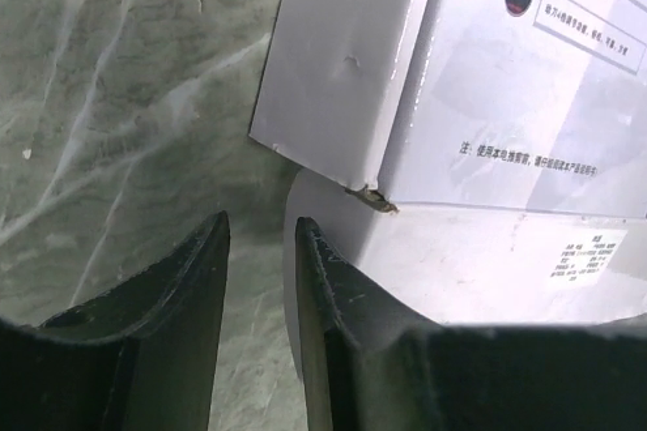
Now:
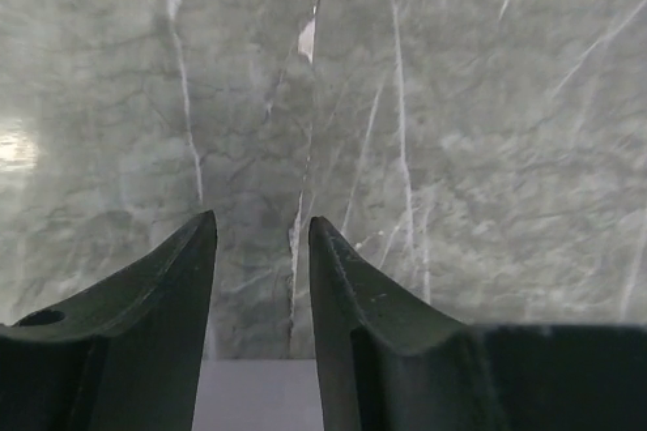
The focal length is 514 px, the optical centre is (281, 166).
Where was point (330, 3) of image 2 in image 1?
out of view
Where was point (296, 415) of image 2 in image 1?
out of view
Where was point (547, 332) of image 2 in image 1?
on the gripper
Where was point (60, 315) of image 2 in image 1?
on the gripper
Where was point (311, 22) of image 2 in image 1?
out of view
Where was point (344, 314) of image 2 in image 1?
on the gripper
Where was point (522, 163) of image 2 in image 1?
out of view
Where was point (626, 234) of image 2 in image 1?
out of view
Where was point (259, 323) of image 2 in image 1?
out of view
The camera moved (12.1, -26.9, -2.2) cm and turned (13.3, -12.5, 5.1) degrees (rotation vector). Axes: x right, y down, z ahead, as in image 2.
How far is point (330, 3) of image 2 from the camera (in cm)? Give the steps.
In image 1: out of view, so can't triangulate
Estimated depth ≈ 22.1 cm
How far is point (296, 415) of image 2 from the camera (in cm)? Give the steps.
In image 1: out of view, so can't triangulate
Estimated depth ≈ 22.6 cm
